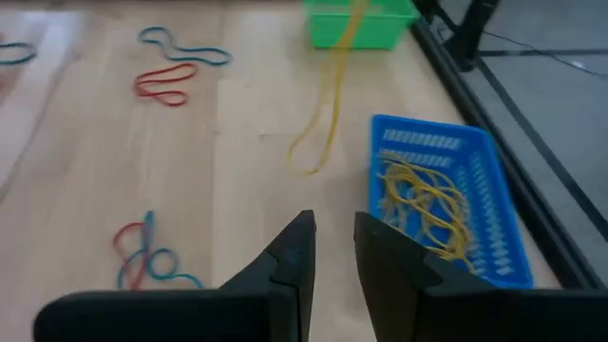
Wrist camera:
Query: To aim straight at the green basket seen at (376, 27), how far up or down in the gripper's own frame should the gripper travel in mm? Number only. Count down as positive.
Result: -95
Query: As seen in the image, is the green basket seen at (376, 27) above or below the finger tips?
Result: above
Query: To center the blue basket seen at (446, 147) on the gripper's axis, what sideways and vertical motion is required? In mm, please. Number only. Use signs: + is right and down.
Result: 132, 29
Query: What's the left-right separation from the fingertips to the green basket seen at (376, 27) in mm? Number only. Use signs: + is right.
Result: 87
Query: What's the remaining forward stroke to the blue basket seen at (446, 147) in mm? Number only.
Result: 202
